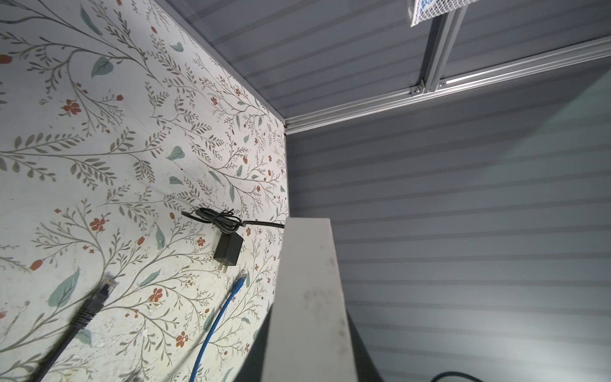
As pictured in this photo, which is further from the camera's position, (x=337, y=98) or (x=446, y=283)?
(x=337, y=98)

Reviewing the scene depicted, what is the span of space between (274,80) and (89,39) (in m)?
0.386

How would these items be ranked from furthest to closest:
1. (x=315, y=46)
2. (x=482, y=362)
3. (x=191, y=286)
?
(x=482, y=362)
(x=315, y=46)
(x=191, y=286)

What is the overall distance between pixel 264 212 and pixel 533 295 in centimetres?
67.4

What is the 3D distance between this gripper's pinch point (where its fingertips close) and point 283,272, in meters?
0.030

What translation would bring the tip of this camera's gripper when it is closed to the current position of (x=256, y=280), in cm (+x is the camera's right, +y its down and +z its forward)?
(-10.8, 13.4, 38.3)

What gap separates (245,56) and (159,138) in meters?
0.295

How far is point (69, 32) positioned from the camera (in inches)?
8.73

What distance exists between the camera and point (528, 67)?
55.4 centimetres

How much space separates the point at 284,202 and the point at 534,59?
739 millimetres

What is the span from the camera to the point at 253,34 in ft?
1.429

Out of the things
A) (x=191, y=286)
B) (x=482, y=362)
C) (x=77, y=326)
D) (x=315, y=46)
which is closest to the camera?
(x=77, y=326)

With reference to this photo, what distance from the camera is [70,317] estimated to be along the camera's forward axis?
0.656 feet

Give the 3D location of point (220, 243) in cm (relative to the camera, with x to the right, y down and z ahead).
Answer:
(-15.2, 8.6, 38.1)

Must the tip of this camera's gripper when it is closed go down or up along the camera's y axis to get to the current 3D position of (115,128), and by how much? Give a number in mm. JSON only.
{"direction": "up", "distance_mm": 120}

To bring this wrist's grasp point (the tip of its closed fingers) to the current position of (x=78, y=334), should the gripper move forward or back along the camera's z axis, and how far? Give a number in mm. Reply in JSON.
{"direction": "forward", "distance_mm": 110}

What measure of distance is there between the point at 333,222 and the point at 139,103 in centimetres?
55.9

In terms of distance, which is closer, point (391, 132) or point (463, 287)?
point (463, 287)

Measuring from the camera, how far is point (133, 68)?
0.278 m

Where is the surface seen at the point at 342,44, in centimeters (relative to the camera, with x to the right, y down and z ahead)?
(8.2, -30.3, 47.4)

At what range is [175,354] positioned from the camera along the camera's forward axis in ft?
0.942

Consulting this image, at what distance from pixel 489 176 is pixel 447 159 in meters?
0.105

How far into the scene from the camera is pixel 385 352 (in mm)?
603

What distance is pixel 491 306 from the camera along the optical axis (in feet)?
1.754

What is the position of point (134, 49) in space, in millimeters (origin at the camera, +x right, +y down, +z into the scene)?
(-226, -175, 282)

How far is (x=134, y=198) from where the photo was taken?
26.2cm
